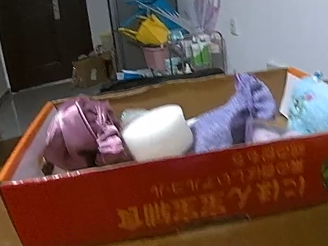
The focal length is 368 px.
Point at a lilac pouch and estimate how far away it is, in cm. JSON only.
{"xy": [232, 114], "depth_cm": 32.6}
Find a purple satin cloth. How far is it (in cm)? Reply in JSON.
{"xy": [84, 133], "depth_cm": 30.9}
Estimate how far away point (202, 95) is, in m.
0.48
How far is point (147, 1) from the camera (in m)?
2.50
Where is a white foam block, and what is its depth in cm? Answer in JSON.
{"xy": [157, 131], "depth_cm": 32.6}
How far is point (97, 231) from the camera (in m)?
0.28
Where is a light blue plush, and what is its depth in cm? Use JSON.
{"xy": [315, 107], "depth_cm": 34.5}
